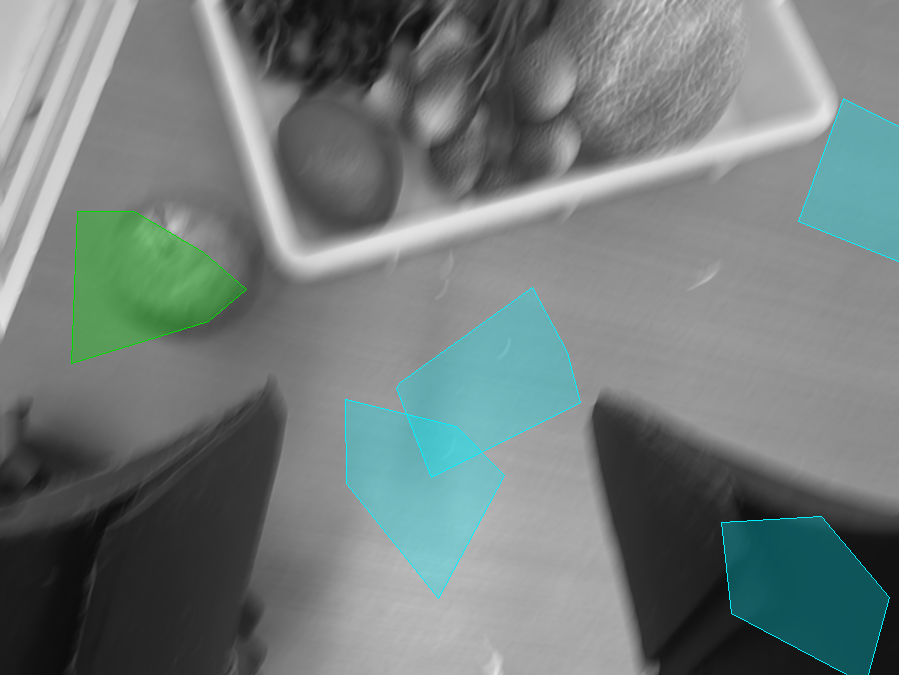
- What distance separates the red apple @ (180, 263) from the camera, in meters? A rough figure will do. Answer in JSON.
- {"result_m": 0.27}
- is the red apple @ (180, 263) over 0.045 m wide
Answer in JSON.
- {"result": true}
